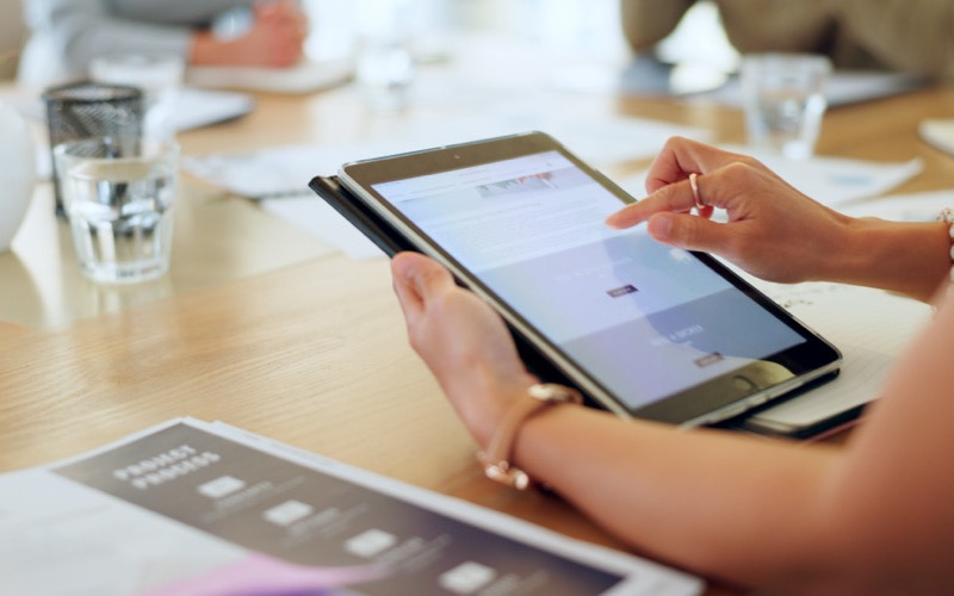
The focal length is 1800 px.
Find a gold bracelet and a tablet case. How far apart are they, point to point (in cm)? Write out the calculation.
Gold bracelet: pixel (513, 426), depth ≈ 68.8 cm
Tablet case: pixel (522, 342), depth ≈ 72.9 cm
Difference across the image ≈ 3.1 cm
Depth difference = 72.9 − 68.8 = 4.1 cm
Total distance = √(difference across the image² + depth difference²) = √(3.1² + 4.1²) = 5.1 cm
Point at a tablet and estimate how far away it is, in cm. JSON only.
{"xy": [593, 279], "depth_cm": 77.6}
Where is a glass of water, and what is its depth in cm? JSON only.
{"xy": [119, 205], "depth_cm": 94.6}
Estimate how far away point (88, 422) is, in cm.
75.8
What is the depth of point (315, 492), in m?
0.69
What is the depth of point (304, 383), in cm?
80.5
